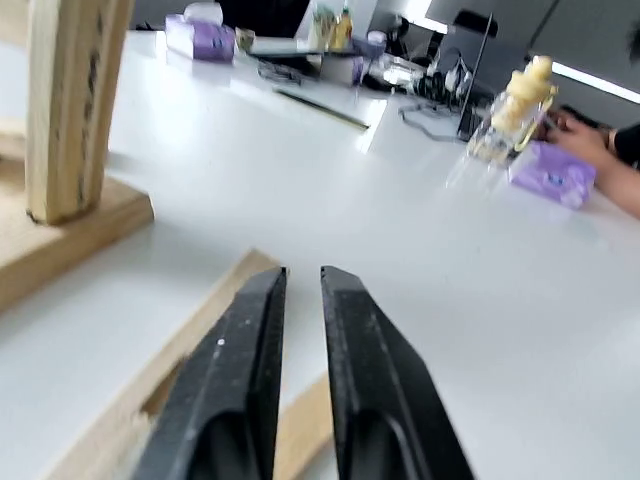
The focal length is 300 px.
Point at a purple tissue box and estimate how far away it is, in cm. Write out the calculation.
Location: (547, 170)
Opposite edges: (518, 158), (591, 189)
Size in pixels = sqrt((591 - 518)^2 + (189 - 158)^2) = 79 px
Physical size: about 13.1 cm
Distance = focal length * physical size / size in pixels = 300 * 13.1 / 79 = 49.7 cm
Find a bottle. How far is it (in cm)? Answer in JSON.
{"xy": [341, 37], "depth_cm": 102.6}
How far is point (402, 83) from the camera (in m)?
0.99
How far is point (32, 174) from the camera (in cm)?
16.7
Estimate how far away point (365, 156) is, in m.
0.46
